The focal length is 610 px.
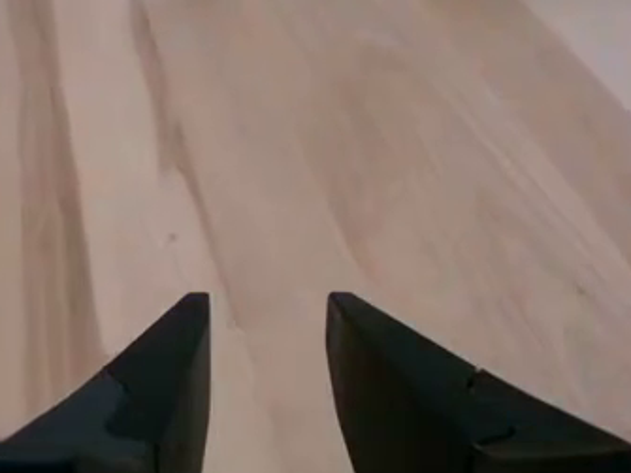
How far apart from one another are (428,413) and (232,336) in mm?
140

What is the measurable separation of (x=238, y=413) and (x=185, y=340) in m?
0.114

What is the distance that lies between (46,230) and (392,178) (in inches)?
5.40

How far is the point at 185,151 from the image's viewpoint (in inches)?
9.79

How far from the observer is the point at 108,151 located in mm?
245

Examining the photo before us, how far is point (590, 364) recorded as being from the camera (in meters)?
0.212

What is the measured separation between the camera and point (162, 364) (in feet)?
0.242

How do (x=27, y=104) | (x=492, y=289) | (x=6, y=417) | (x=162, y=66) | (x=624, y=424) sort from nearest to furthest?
(x=6, y=417), (x=624, y=424), (x=492, y=289), (x=27, y=104), (x=162, y=66)

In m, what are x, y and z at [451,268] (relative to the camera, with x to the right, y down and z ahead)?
(0.047, 0.011, 0.228)

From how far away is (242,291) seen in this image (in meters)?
0.213

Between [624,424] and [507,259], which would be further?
[507,259]

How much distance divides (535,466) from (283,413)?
0.144 metres

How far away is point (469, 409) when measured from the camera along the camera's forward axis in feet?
0.225

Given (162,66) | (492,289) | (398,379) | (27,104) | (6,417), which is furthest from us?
(162,66)

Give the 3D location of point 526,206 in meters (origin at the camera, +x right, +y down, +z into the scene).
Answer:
(0.078, -0.012, 0.248)

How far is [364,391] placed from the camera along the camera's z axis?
0.089 meters

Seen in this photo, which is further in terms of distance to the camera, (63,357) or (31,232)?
(31,232)

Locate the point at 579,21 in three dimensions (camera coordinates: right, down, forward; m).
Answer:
(0.127, -0.106, 0.320)

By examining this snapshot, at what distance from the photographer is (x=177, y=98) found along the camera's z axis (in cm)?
26.7

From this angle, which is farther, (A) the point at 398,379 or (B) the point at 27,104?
(B) the point at 27,104

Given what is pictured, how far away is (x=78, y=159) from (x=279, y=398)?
0.129 m

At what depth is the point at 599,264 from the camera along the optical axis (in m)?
0.235
